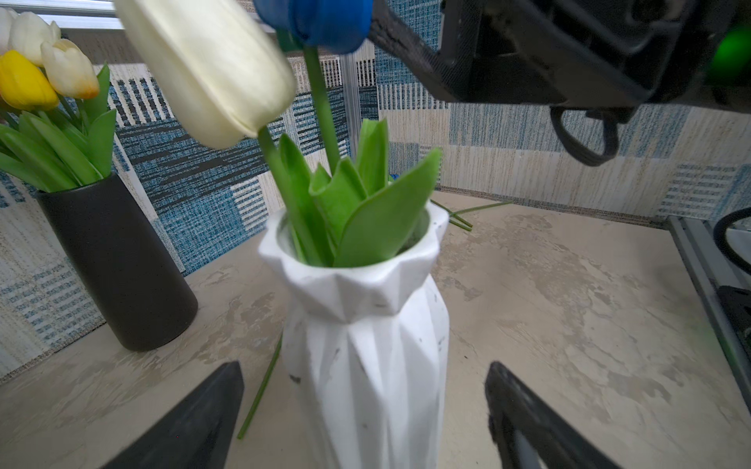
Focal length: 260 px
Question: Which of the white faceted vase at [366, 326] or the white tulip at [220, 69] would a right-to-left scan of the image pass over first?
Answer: the white faceted vase

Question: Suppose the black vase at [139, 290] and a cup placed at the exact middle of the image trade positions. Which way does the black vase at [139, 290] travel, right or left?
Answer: right

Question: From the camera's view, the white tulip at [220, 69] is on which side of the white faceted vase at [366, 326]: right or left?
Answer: left

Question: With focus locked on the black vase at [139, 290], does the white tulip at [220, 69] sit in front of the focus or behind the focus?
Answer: in front of the focus

